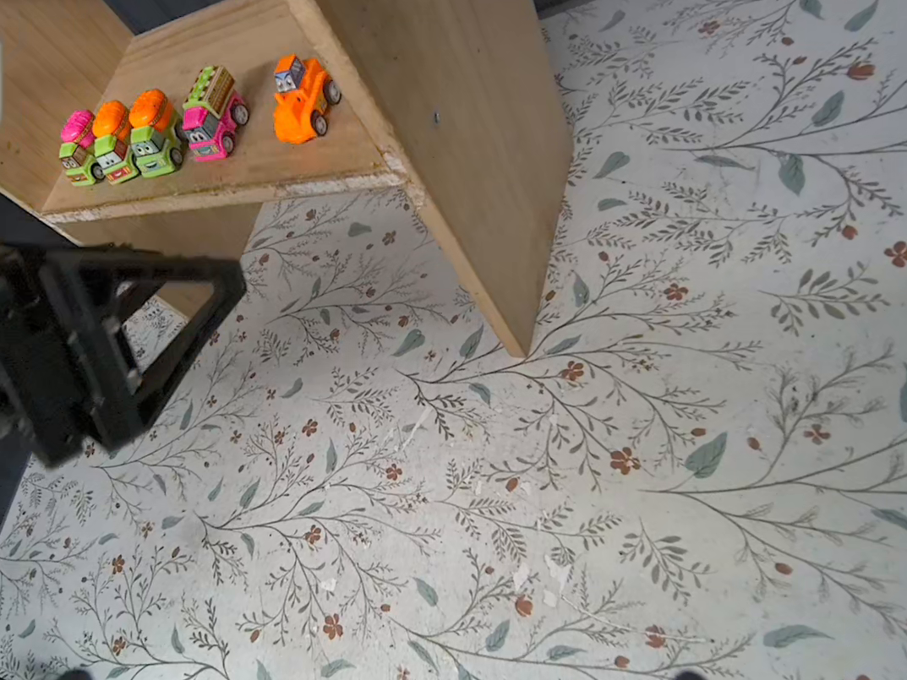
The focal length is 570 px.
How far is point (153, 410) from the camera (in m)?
0.221
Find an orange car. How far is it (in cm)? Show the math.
Pixel: (306, 89)
Opposite edges: (306, 141), (308, 59)
Size in the image = √((308 - 306)² + (141 - 59)²) = 82 px
True size ≈ 4.6 cm
Distance = focal length × true size / size in the image = 570 × 4.6 / 82 = 32.0 cm
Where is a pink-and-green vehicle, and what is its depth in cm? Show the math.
Pixel: (216, 110)
Opposite edges: (182, 127), (242, 100)
Size in the image = √((242 - 182)² + (127 - 100)²) = 66 px
True size ≈ 4.4 cm
Distance = focal length × true size / size in the image = 570 × 4.4 / 66 = 38.0 cm
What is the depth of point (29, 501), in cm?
71.9
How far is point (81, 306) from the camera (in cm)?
19.7
